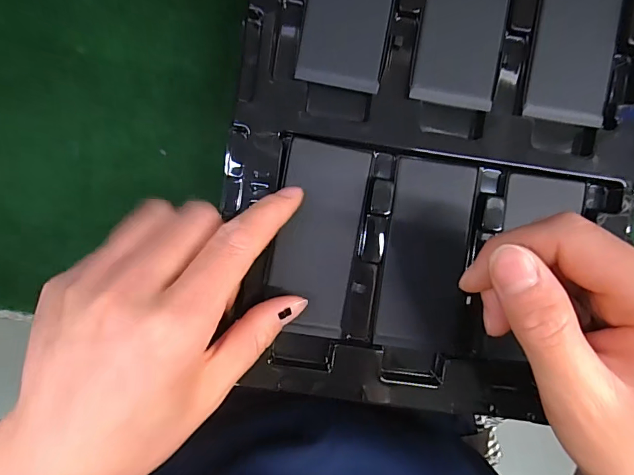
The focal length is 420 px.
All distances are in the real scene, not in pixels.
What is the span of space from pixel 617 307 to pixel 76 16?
0.317 m

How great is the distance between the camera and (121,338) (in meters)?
0.151

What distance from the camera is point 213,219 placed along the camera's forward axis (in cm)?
17.7

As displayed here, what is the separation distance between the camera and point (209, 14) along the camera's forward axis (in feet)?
0.847

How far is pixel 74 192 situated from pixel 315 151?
0.159 meters

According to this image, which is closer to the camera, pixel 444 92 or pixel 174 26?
pixel 444 92

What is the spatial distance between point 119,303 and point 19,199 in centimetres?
16.4

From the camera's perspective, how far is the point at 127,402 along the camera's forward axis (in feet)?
0.496

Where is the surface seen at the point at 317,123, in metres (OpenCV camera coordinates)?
(0.000, -0.059, 0.215)

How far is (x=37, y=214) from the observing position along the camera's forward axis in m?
0.263

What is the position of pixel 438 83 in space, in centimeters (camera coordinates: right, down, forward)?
(6.2, -7.9, 21.7)

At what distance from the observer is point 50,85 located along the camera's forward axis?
0.260 metres

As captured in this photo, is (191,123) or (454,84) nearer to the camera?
(454,84)

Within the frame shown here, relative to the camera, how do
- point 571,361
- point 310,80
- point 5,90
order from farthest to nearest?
point 5,90, point 310,80, point 571,361

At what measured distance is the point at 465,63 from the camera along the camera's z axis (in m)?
0.217

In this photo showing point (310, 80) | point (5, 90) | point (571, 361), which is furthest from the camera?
point (5, 90)

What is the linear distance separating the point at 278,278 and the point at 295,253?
16 millimetres

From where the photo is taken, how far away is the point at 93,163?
265 millimetres

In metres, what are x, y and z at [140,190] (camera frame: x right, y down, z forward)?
(-0.114, -0.030, 0.270)

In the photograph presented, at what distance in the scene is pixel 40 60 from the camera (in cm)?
25.9

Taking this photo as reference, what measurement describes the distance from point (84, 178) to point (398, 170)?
194 mm

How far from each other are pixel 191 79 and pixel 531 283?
0.228 m

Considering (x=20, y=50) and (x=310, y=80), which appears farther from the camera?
(x=20, y=50)
